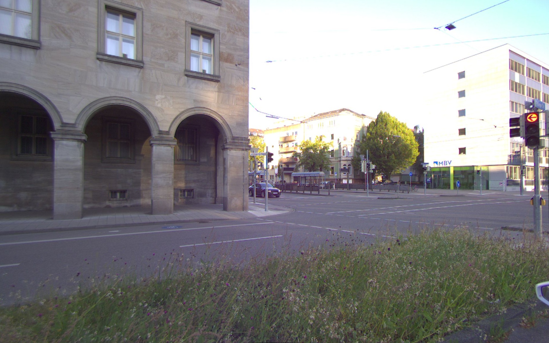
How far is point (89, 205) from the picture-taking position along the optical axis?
14.6m

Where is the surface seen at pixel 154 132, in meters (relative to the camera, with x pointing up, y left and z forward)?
(1.82, 5.61, 12.95)

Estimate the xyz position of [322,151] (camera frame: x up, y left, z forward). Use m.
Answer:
(5.00, -10.94, 67.40)

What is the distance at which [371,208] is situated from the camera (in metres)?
16.4

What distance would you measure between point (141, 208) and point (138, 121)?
4925mm

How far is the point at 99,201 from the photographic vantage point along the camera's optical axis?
14789 mm

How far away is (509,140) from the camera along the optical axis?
46.4 metres

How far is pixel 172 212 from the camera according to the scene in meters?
13.2

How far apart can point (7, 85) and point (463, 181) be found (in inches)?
2211

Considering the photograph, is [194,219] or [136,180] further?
[136,180]

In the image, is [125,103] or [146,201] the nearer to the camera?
[125,103]

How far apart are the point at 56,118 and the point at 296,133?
64.3 meters

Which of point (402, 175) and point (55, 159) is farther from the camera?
point (402, 175)

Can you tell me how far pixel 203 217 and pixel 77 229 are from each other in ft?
14.8

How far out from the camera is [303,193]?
3041 centimetres

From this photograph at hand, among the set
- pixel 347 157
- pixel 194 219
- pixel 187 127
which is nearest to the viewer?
pixel 194 219

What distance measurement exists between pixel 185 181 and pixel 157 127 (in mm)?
4725

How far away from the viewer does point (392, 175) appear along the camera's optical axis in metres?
74.1

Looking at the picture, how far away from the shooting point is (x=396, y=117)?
61.7 meters

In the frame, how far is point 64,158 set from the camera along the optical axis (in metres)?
11.3

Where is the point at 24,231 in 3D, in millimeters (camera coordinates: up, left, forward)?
(-1839, 8346, 9328)

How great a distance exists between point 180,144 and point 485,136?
5115 centimetres

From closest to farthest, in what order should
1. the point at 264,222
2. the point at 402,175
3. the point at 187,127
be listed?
the point at 264,222 → the point at 187,127 → the point at 402,175
